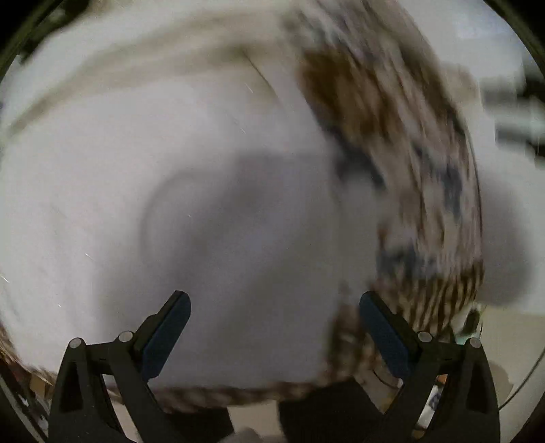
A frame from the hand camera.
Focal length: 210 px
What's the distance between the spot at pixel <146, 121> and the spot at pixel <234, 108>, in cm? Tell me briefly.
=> About 8.0 cm.
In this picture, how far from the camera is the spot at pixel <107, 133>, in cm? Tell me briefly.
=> 12.8 cm or so.
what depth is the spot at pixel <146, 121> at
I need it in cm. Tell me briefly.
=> 13.9 cm.
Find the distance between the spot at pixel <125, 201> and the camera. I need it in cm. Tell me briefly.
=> Somewhere near 13.9 cm.
